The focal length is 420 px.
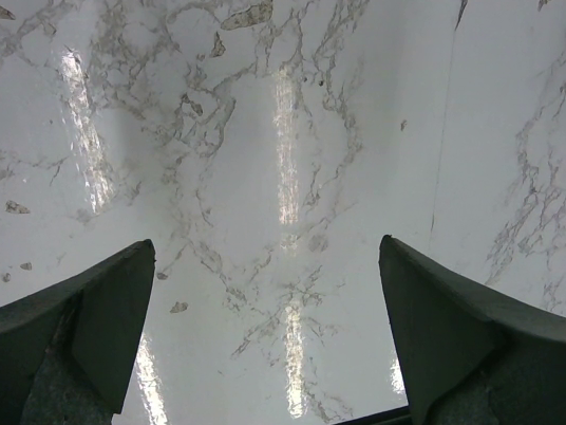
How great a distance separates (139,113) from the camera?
19.8 centimetres

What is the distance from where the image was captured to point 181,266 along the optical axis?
0.784 ft

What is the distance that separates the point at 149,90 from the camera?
0.639ft

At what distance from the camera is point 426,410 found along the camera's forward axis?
0.359 feet

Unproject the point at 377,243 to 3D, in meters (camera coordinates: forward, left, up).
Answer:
(0.269, -0.060, -0.020)

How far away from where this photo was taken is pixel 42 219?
0.678 ft

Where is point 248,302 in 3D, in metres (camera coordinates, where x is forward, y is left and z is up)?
(0.262, 0.022, -0.057)

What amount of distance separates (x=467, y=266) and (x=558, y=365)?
10.12 inches

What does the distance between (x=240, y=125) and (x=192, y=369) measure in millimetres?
164

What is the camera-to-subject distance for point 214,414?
295 mm

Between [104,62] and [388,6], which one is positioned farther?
[388,6]

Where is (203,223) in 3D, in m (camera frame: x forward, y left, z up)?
(0.231, 0.045, -0.006)

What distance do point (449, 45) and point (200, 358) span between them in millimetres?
241

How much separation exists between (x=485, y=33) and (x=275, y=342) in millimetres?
227

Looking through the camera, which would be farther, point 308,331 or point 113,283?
point 308,331

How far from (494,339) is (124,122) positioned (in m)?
0.181

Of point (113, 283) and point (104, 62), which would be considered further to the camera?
point (104, 62)

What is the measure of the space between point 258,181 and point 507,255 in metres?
0.198

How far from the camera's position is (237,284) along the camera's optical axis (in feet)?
0.833

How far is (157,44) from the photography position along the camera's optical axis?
0.615ft

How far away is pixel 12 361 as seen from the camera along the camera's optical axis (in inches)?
2.63

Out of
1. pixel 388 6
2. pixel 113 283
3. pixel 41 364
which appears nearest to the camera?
pixel 41 364

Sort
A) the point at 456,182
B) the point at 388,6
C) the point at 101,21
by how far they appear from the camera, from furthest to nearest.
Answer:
the point at 456,182 > the point at 388,6 > the point at 101,21
